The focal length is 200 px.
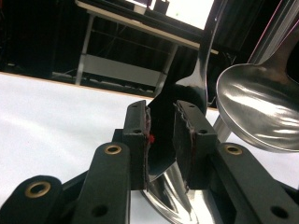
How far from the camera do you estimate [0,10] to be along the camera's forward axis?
4.610 ft

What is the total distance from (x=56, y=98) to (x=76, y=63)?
5.756ft

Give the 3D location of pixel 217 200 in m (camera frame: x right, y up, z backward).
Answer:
(0.024, -0.031, -0.072)

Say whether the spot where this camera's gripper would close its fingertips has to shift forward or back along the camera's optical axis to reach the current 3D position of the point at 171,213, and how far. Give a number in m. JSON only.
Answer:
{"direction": "forward", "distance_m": 0.078}

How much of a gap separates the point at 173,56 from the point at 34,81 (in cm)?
150.3

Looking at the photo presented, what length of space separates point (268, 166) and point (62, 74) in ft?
6.341

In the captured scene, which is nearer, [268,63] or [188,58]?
[268,63]

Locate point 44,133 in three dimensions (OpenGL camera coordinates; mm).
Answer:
(-122, -25, -230)

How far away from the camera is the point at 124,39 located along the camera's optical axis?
1.760 meters

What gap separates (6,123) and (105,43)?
1.644 meters

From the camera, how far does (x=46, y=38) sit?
1.452 meters

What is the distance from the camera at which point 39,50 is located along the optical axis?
1.517 meters

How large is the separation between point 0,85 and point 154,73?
1.557m

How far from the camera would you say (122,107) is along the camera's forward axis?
0.369 m

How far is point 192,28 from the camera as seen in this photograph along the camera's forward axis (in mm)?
1610

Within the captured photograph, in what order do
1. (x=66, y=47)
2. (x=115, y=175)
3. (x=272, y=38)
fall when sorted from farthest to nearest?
(x=66, y=47)
(x=272, y=38)
(x=115, y=175)

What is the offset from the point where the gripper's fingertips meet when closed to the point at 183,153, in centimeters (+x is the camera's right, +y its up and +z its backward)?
(0.9, -1.6, 2.4)

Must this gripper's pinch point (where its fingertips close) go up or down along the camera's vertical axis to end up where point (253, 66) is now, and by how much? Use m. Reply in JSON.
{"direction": "up", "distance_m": 0.045}

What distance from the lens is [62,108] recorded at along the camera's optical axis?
0.291m

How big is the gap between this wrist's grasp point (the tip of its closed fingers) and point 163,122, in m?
0.025

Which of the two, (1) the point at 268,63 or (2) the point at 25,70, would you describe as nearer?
(1) the point at 268,63

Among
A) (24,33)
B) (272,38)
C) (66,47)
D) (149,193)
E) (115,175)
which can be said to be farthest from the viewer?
(66,47)

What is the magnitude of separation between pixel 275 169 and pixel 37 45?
5.541 ft

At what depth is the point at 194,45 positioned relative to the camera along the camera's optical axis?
4.580ft

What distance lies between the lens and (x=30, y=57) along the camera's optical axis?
1.590 metres

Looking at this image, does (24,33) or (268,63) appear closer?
(268,63)

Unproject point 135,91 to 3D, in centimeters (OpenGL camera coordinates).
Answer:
(-14.5, 19.8, -200.5)
